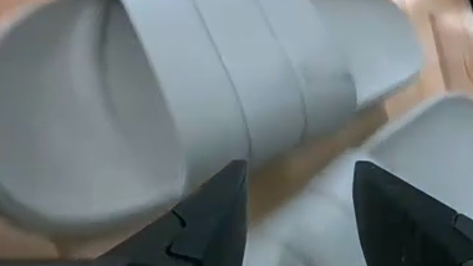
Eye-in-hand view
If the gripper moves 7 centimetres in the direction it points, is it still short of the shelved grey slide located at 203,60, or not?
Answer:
Nope.
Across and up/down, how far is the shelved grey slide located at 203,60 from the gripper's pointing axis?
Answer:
3.3 centimetres left / 2.6 centimetres up.
